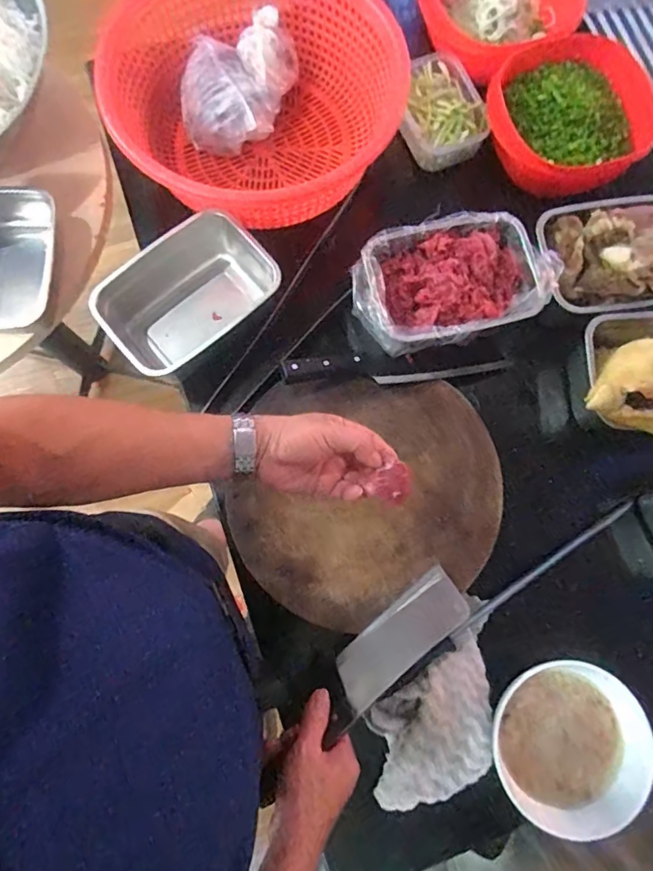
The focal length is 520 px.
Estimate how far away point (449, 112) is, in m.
0.731
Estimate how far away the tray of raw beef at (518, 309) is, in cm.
66.1
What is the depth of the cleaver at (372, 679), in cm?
55.8
